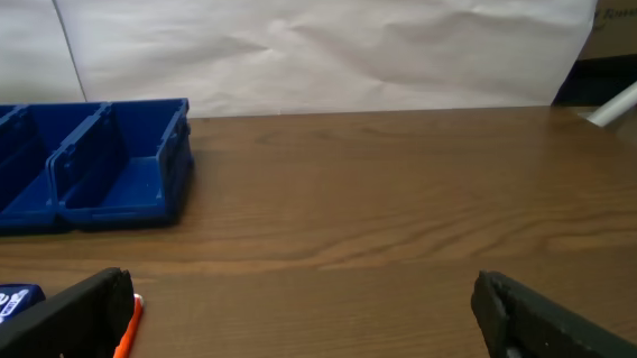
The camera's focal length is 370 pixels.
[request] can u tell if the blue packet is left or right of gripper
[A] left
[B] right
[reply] A
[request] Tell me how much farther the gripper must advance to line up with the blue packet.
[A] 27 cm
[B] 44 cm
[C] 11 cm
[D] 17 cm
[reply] C
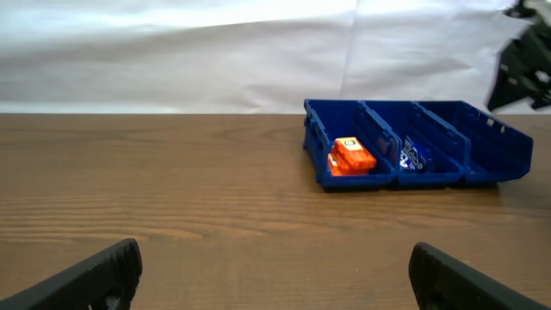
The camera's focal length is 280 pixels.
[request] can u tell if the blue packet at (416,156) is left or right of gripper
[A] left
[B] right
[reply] B
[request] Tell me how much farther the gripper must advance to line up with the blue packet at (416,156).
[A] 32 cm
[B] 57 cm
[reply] A
